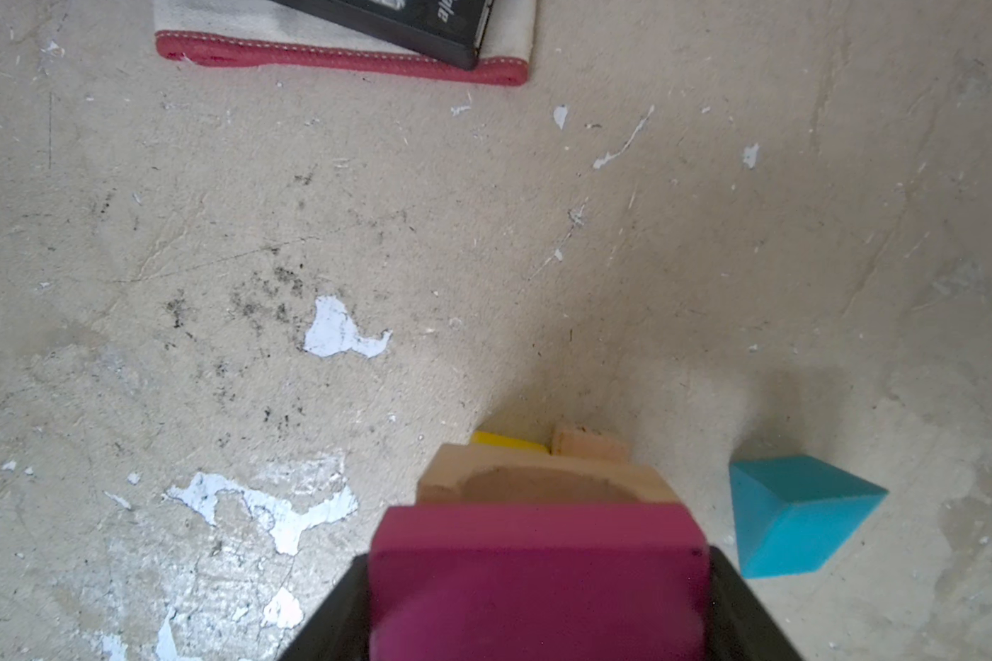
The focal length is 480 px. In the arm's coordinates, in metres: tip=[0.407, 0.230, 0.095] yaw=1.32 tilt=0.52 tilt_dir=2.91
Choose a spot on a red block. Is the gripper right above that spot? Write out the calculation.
Red block: pixel (525, 600)
Where the gripper would land: (521, 583)
Offset right in the picture ≈ 0.000 m
Offset up in the picture ≈ 0.008 m (as if seen from straight overhead; perspective puts the point's pixel below the landing spot)
Picture right, in the arm's axes = (cos(yaw), sin(yaw)) = (cos(1.32), sin(1.32)) = (0.248, 0.969)
Picture up, in the arm's axes = (-sin(yaw), cos(yaw)) = (-0.969, 0.248)
Move = offset right * picture right + offset up * picture up = 0.000 * (0.248, 0.969) + 0.008 * (-0.969, 0.248) = (-0.008, 0.002) m
Goal = tip + move = (0.407, 0.230) + (-0.008, 0.002) = (0.399, 0.232) m
Length of the move = sqrt((-0.008)^2 + 0.002^2) = 0.008 m
Lined up (within 0.02 m)? 0.008 < 0.02, so yes
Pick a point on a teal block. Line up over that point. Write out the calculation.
Teal block: pixel (804, 505)
Where the gripper would land: (521, 583)
Offset right in the picture ≈ 0.080 m
Offset up in the picture ≈ 0.000 m
Picture right, in the arm's axes = (cos(yaw), sin(yaw)) = (cos(1.32), sin(1.32)) = (0.248, 0.969)
Picture up, in the arm's axes = (-sin(yaw), cos(yaw)) = (-0.969, 0.248)
Move = offset right * picture right + offset up * picture up = 0.080 * (0.248, 0.969) + 0.000 * (-0.969, 0.248) = (0.020, 0.078) m
Goal = tip + move = (0.407, 0.230) + (0.020, 0.078) = (0.427, 0.308) m
Length of the move = sqrt(0.020^2 + 0.078^2) = 0.081 m
Already lined up (within 0.02 m)? 0.081 >= 0.02, so no
